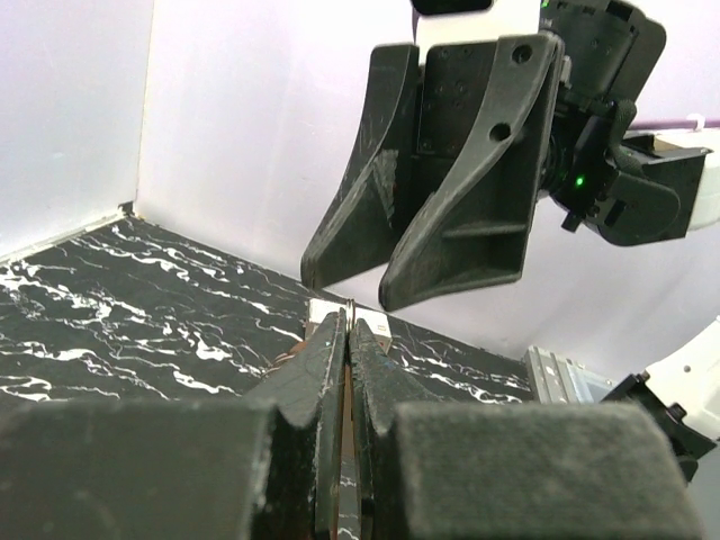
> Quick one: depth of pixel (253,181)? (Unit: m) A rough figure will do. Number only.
0.73
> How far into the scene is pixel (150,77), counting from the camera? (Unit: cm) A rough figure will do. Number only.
71
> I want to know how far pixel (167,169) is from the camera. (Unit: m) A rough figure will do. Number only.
0.77
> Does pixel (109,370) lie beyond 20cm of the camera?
Yes
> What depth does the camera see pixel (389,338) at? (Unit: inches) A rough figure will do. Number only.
24
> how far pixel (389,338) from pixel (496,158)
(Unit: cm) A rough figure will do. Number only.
46
